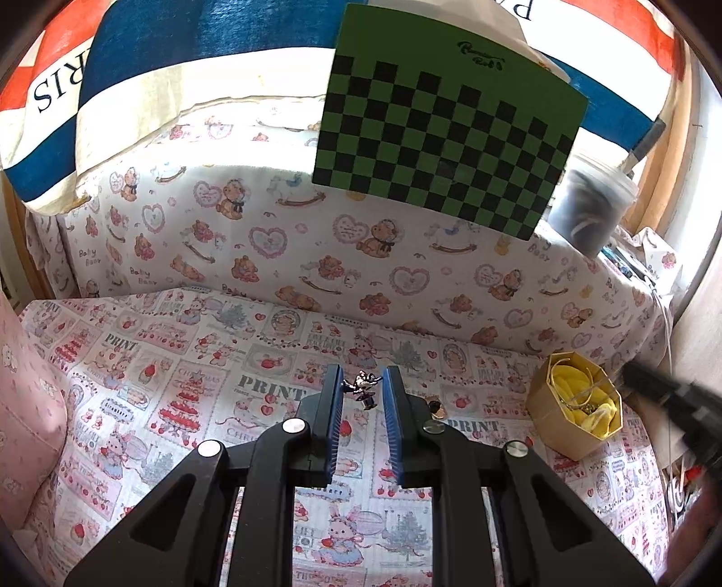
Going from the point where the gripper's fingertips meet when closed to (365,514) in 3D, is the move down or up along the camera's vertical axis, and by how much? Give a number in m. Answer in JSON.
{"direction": "down", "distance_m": 0.104}

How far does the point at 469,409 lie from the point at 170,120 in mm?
327

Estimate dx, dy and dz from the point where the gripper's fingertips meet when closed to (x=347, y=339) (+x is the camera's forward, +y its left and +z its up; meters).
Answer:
(0.129, 0.011, -0.001)

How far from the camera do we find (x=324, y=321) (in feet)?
0.884

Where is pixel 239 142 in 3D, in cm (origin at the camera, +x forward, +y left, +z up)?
(24.8, 13.2, 17.5)

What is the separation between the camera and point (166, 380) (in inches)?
7.21

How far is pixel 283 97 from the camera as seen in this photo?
15.3cm

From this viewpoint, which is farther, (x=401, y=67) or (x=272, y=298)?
(x=272, y=298)

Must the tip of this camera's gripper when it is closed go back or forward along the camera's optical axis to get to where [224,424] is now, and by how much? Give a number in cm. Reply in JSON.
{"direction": "forward", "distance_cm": 3.8}

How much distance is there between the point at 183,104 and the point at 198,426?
227 mm

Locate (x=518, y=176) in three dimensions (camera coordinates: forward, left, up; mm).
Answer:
(155, -110, 86)

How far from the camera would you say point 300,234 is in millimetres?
225

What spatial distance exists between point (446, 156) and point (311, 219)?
116 mm

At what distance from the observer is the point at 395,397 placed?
0.094 metres

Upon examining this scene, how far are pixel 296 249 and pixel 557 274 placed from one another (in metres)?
0.254

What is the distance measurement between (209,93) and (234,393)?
228mm

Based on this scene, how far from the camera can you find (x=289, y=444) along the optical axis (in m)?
0.069

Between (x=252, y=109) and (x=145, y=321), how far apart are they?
0.853 ft

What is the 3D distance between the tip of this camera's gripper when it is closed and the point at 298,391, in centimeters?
9.4

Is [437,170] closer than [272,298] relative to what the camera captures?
Yes

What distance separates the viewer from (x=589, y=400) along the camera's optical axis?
21.9cm

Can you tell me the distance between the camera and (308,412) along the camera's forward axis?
8.4 centimetres

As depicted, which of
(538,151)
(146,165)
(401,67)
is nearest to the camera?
(401,67)

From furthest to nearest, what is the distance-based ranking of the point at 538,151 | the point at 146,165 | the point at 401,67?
the point at 146,165 → the point at 538,151 → the point at 401,67

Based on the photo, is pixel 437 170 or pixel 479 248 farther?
pixel 479 248

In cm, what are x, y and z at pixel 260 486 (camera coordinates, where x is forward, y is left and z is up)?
(5.2, 2.3, -4.4)

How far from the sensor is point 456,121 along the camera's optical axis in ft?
0.450
